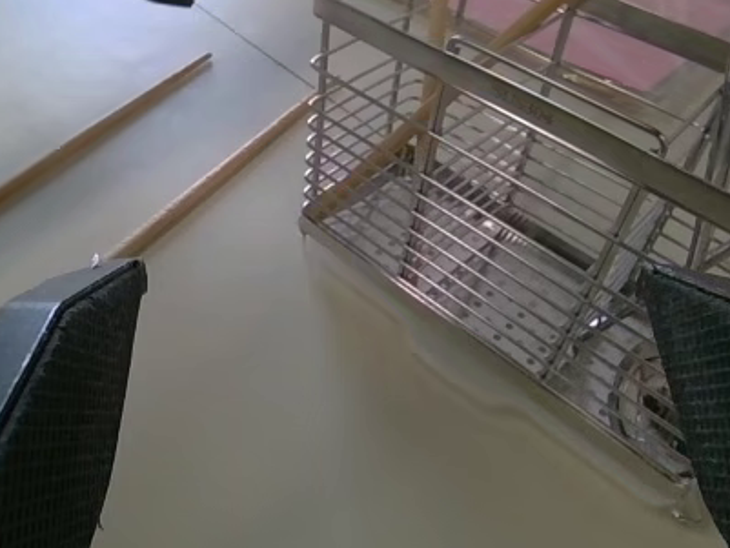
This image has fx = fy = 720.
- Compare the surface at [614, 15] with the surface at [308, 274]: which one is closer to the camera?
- The surface at [614, 15]
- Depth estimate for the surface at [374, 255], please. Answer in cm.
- 35.9 cm
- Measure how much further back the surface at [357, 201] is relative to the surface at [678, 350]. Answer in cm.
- 26.5 cm
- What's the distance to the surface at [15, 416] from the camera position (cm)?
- 6.1 cm
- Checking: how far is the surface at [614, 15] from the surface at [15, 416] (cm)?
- 26.3 cm
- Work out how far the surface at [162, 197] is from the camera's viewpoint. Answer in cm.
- 37.9 cm
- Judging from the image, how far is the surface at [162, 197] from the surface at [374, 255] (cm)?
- 12.0 cm
